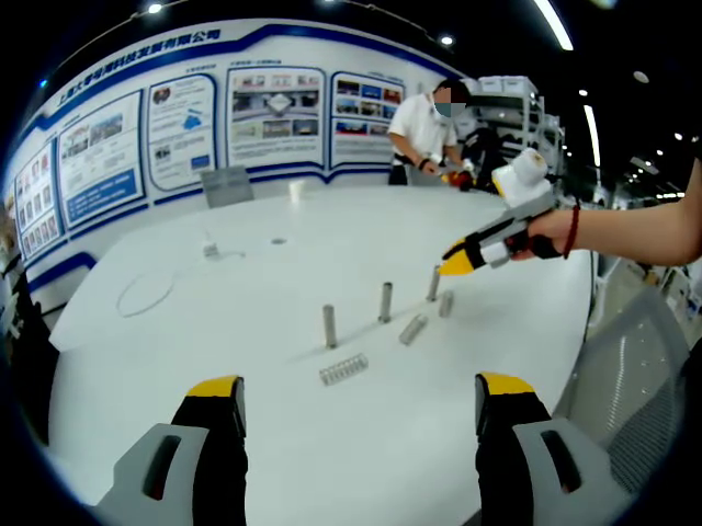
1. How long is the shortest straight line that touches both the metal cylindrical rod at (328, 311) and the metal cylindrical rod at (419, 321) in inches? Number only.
3.0
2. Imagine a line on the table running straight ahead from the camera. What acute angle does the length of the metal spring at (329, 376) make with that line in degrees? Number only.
60
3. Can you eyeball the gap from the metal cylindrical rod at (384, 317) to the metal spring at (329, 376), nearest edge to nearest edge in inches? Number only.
2.7
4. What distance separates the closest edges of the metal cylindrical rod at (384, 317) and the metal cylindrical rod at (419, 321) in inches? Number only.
1.2
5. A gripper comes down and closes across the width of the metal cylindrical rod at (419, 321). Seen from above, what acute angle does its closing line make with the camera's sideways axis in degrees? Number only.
41
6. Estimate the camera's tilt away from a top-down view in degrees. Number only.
62
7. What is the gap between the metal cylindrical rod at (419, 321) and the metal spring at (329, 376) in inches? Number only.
1.9
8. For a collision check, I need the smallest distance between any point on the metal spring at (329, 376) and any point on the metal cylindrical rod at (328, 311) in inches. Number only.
1.1
